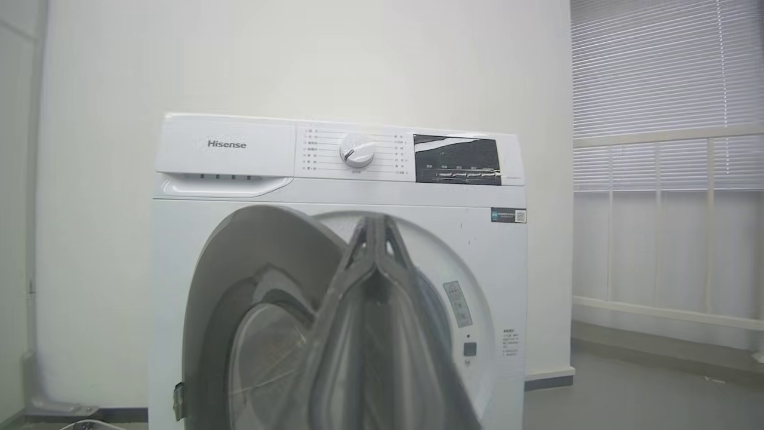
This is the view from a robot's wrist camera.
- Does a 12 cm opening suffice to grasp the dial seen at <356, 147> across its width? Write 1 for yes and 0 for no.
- 1
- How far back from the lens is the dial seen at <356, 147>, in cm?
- Roughly 47.0 cm from the viewpoint.
